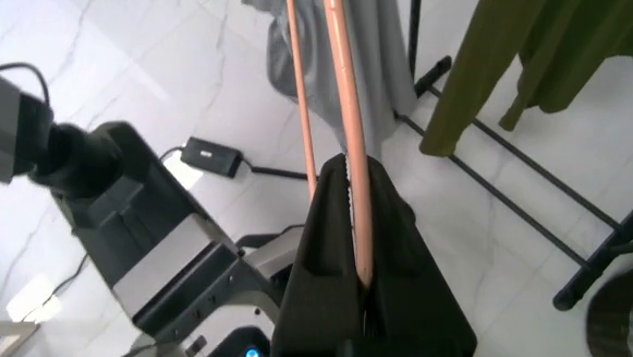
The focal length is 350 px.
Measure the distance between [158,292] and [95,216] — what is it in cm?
15.1

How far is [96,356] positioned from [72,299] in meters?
0.212

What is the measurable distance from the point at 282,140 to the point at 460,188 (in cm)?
60.4

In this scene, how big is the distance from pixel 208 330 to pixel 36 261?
3.950 feet

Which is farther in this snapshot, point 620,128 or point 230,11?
point 230,11

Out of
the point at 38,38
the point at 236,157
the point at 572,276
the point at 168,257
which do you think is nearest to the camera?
the point at 168,257

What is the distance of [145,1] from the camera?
156.4 cm

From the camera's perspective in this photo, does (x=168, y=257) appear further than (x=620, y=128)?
No

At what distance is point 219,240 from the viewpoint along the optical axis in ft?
1.473

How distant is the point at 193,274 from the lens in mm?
437

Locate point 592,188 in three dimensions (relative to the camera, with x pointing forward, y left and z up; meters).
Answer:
(1.001, -0.801, -0.029)

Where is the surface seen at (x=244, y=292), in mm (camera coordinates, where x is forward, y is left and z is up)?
(434, 89, -139)

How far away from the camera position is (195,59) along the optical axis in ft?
4.624

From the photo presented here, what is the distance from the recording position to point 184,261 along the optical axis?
0.438m

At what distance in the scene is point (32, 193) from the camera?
4.385ft

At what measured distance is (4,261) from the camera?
127.4 cm

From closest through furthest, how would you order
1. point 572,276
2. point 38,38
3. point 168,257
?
point 168,257, point 572,276, point 38,38

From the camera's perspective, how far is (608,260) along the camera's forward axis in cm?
91.2

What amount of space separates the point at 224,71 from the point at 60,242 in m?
0.862

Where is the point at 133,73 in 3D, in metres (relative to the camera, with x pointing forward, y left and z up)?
(1.445, 0.757, 0.433)

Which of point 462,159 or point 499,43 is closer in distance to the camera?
point 499,43

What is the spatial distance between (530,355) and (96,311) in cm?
130.0

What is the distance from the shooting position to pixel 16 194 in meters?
1.354
